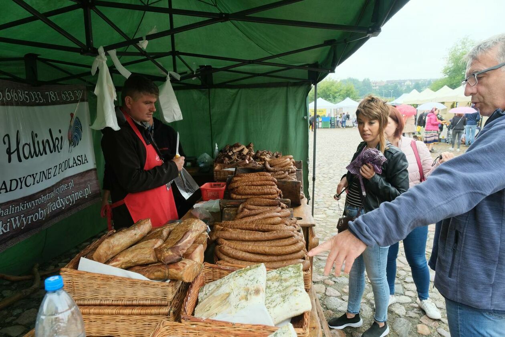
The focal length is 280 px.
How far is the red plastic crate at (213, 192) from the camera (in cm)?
412.1
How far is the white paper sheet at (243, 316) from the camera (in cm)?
149.5
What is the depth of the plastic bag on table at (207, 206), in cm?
371.5
